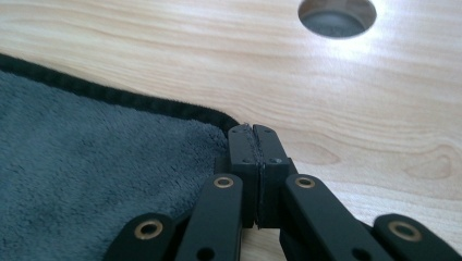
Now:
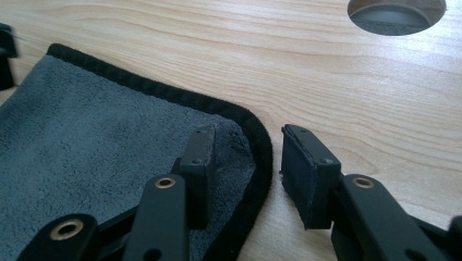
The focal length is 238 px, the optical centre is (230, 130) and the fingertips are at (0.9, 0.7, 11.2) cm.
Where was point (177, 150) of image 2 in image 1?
[155, 160]
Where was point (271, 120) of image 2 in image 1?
[242, 121]
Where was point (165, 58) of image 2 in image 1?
[123, 64]
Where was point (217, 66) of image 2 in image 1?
[180, 71]
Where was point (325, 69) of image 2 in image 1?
[284, 70]
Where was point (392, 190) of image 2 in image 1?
[352, 175]
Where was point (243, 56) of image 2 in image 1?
[206, 59]
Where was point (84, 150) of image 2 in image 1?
[43, 171]
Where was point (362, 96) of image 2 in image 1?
[319, 94]
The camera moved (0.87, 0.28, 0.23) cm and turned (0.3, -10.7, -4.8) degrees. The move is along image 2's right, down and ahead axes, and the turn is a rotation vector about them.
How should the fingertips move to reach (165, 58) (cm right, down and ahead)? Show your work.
Same point in image 1: (123, 64)
Lens distortion: small
Corrected for the turn = (123, 64) rotated by (-0.3, 10.7, 4.8) degrees = (178, 63)
Disparity in x = 178 − 165 = 13 px
Pixels from centre = 178 − 230 = -52 px
Depth = (focal length × move right − pixels from centre × move ahead) / disparity = (238 × 0.87 − (-52) × 0.23) / 13 = (207.06 − (-11.96)) / 13 = 219.02 / 13 = 16.8 cm
Right of the camera = (x − centre x) × depth / focal length = (165 − 230) × 16.8 / 238 = -4.6 cm
Down from the camera = (y − centre y) × depth / focal length = (58 − 130) × 16.8 / 238 = -5.1 cm
From the fingertips = (right, down, depth) − fingertips = (-4.6, -5.1, 16.8) − (0.9, 0.7, 11.2) = (-5.5, -5.8, 5.6) cm
Between the fingers? no
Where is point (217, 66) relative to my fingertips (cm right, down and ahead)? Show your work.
Same point in image 1: (180, 71)
Lens distortion: small
Corrected for the turn = (180, 71) rotated by (-0.3, 10.7, 4.8) degrees = (230, 71)
Disparity in x = 230 − 217 = 13 px
Pixels from centre = 230 − 230 = 0 px
Depth = (focal length × move right − pixels from centre × move ahead) / disparity = (238 × 0.87 − 0 × 0.23) / 13 = (207.06 − 0) / 13 = 207.06 / 13 = 15.9 cm
Right of the camera = (x − centre x) × depth / focal length = (217 − 230) × 15.9 / 238 = -0.9 cm
Down from the camera = (y − centre y) × depth / focal length = (66 − 130) × 15.9 / 238 = -4.3 cm
From the fingertips = (right, down, depth) − fingertips = (-0.9, -4.3, 15.9) − (0.9, 0.7, 11.2) = (-1.8, -5.0, 4.7) cm
Between the fingers? no
